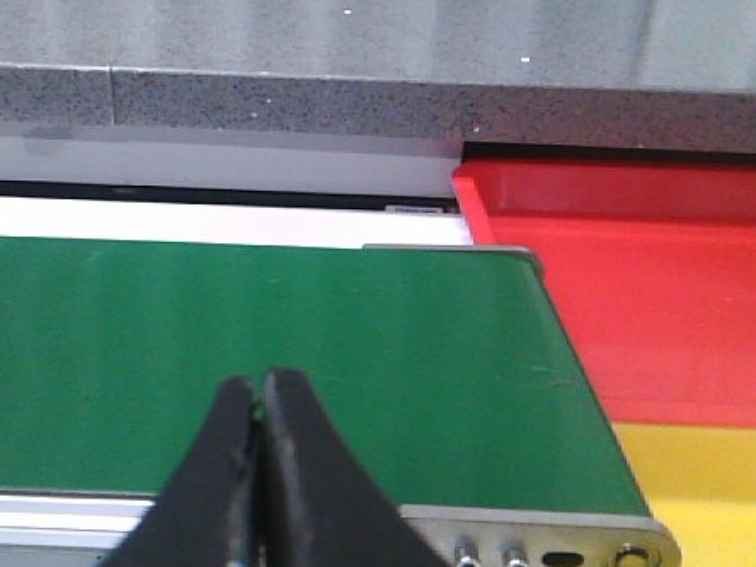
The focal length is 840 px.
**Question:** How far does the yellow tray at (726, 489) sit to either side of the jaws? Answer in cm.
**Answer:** right: 18.0 cm

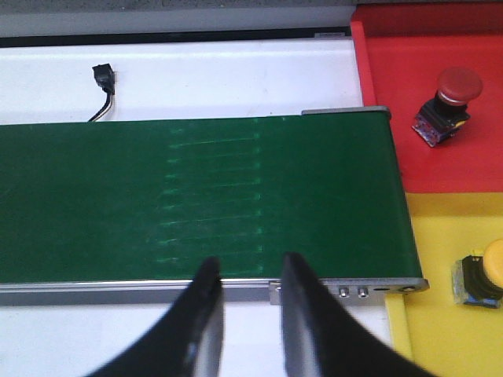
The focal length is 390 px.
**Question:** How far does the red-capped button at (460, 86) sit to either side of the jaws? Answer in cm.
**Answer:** right: 18.2 cm

